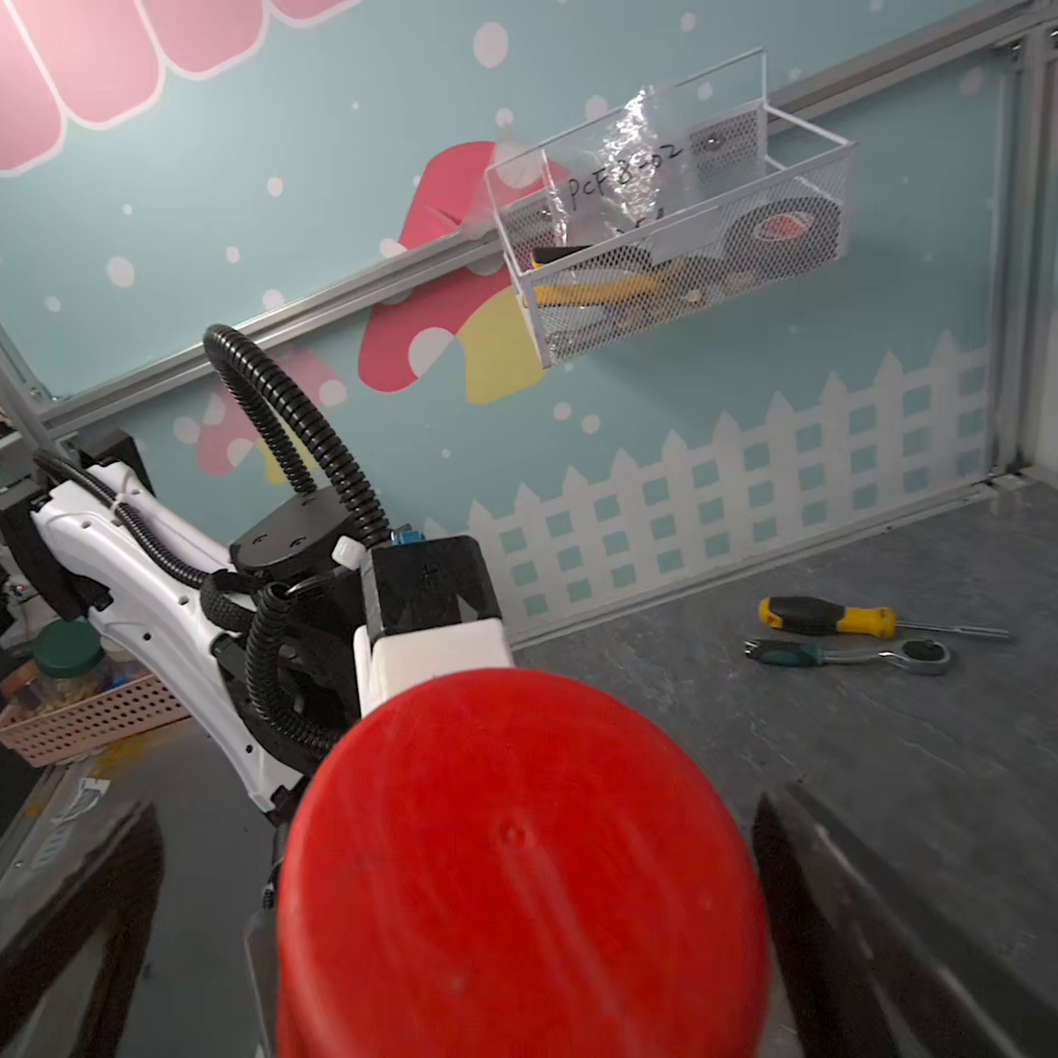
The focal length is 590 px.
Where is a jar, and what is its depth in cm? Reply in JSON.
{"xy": [72, 663], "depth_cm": 76.3}
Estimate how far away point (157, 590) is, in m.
0.361
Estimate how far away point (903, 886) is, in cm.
7.3
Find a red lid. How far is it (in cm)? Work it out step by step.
Pixel: (525, 905)
Edges: (284, 864), (751, 864)
Apparent size = 751 - 284 = 467 px
Real size ≈ 6.0 cm
Distance = focal length × real size / apparent size = 590 × 6.0 / 467 = 7.6 cm
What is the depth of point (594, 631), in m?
0.689
